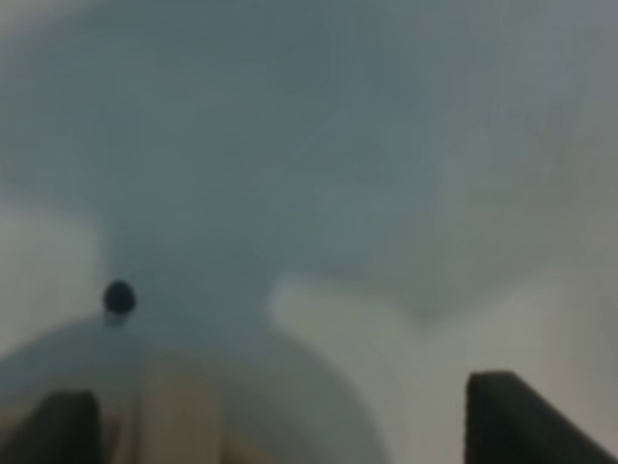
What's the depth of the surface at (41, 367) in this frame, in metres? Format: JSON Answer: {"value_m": 0.169}
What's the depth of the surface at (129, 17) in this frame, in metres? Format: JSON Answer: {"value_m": 0.159}
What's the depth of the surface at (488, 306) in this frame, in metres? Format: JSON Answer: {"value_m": 0.178}
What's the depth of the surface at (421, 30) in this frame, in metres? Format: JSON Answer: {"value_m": 0.168}
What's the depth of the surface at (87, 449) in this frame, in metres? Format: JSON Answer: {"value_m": 0.108}
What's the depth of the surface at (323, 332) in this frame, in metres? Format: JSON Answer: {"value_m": 0.175}
